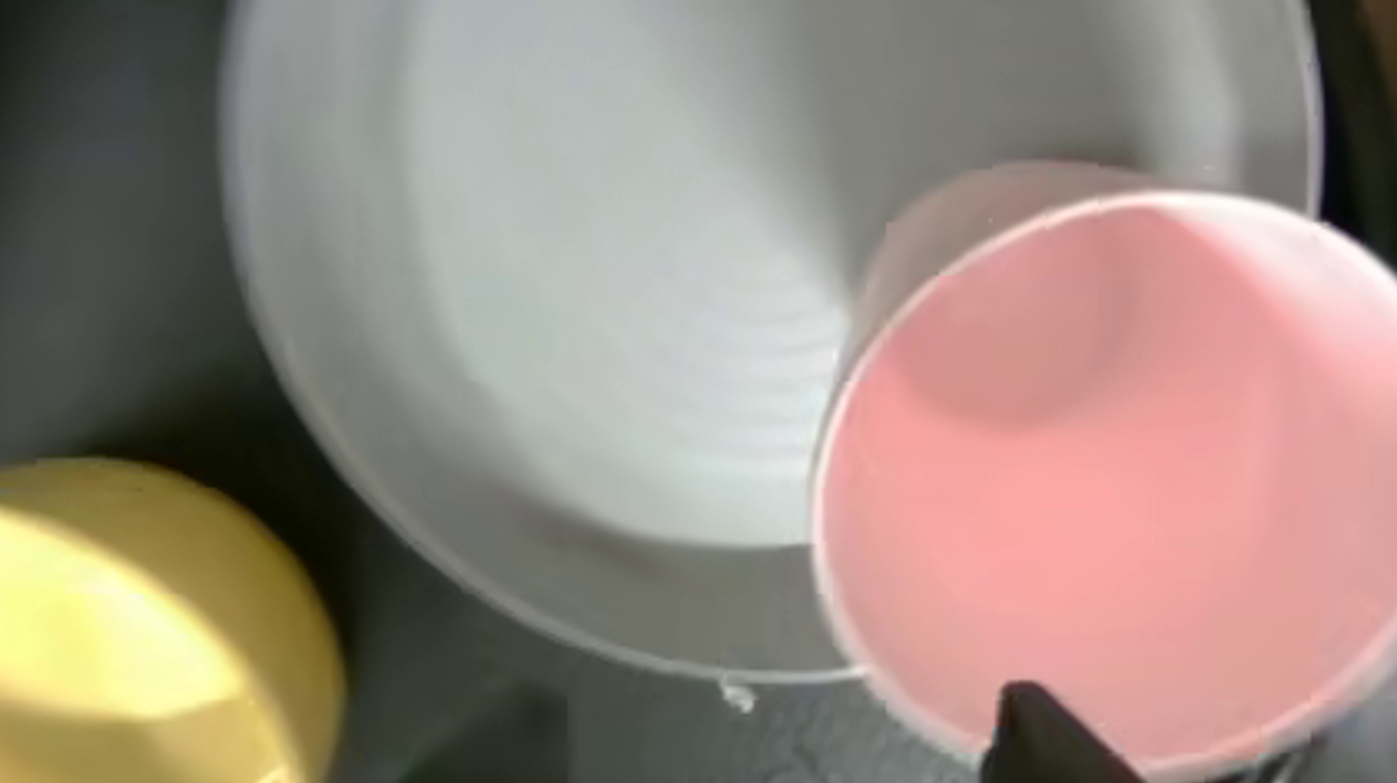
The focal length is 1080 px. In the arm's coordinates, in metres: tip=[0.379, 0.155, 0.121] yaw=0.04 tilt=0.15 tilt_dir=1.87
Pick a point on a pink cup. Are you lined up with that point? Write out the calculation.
Pink cup: pixel (1146, 476)
Spot straight below the gripper: (798, 337)
Error right in the image ≈ 0.060 m
Error up in the image ≈ -0.014 m
Image right, in the arm's axes = (cos(yaw), sin(yaw)) = (cos(0.04), sin(0.04)) = (0.999, 0.040)
Image up, in the arm's axes = (-sin(yaw), cos(yaw)) = (-0.040, 0.999)
Move = error right × image right + error up × image up = 0.060 × (0.999, 0.040) + (-0.014) × (-0.040, 0.999) = (0.060, -0.012) m
Target = tip + move = (0.379, 0.155) + (0.060, -0.012) = (0.439, 0.143) m
Distance to move = √(0.060² + (-0.012)²) = 0.061 m
Lined up (within 0.02 m)? 0.061 ≥ 0.02, so no
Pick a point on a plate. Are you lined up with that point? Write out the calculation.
Plate: pixel (618, 180)
Spot straight below the gripper: (798, 337)
Error right in the image ≈ -0.036 m
Error up in the image ≈ 0.031 m
Image right, in the arm's axes = (cos(yaw), sin(yaw)) = (cos(0.04), sin(0.04)) = (0.999, 0.040)
Image up, in the arm's axes = (-sin(yaw), cos(yaw)) = (-0.040, 0.999)
Move = error right × image right + error up × image up = -0.036 × (0.999, 0.040) + 0.031 × (-0.040, 0.999) = (-0.037, 0.030) m
Target = tip + move = (0.379, 0.155) + (-0.037, 0.030) = (0.342, 0.185) m
Distance to move = √((-0.037)² + 0.030²) = 0.048 m
Lined up (within 0.02 m)? 0.048 ≥ 0.02, so no
